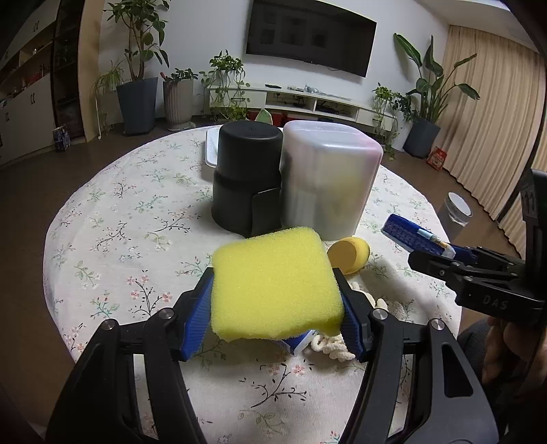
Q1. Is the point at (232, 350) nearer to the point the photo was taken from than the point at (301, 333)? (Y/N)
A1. N

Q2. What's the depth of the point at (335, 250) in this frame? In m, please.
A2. 0.2

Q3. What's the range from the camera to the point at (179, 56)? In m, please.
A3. 1.4

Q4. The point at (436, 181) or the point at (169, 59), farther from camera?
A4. point at (436, 181)

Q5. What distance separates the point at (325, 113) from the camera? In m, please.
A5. 1.9

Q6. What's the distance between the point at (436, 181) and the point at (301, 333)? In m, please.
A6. 2.5

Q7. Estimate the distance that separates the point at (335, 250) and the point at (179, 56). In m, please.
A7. 2.2

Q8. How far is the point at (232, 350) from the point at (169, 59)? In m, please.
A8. 2.2

